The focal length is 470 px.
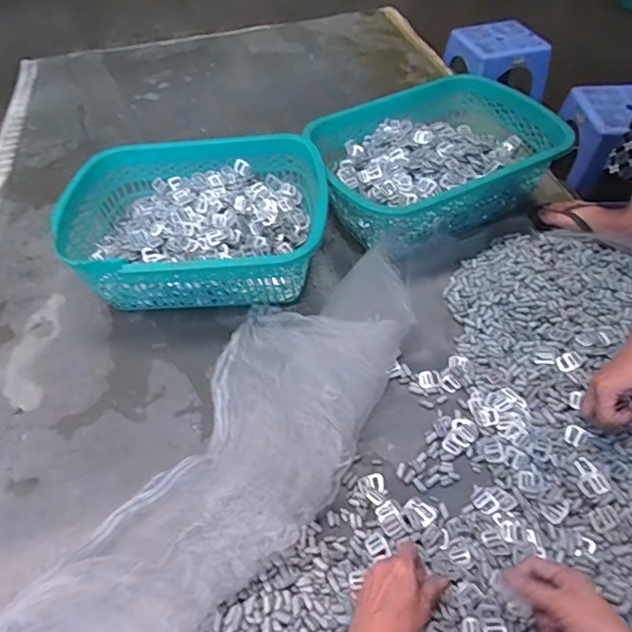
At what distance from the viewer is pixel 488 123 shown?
1038mm

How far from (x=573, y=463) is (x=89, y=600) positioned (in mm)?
606

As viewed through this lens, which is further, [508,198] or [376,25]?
[376,25]

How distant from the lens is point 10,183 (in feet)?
3.841

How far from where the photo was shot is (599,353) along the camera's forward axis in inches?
27.59

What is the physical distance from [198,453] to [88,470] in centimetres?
16.3

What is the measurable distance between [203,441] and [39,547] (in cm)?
23.8

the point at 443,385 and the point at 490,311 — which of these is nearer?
the point at 443,385

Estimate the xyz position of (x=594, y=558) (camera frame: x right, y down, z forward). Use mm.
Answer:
(336, 293, 567)

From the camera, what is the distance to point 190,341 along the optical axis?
0.817m

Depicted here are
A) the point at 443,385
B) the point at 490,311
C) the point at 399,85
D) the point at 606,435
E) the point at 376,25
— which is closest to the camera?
the point at 606,435

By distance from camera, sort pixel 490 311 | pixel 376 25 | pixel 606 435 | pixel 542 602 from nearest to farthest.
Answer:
pixel 542 602, pixel 606 435, pixel 490 311, pixel 376 25

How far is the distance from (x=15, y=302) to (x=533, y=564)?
93.9 centimetres

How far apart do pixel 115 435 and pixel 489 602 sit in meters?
0.550

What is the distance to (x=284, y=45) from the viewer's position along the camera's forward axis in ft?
5.298

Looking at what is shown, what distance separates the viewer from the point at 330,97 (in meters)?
1.407

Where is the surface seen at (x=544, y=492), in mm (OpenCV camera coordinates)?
(303, 234, 623)

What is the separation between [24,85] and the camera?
1.580 metres

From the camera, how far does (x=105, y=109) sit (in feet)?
4.598

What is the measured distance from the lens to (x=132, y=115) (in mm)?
1361

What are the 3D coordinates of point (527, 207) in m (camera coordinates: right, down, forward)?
(0.437, -0.224, 0.971)

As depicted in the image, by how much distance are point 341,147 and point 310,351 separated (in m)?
0.508

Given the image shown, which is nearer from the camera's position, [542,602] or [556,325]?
[542,602]
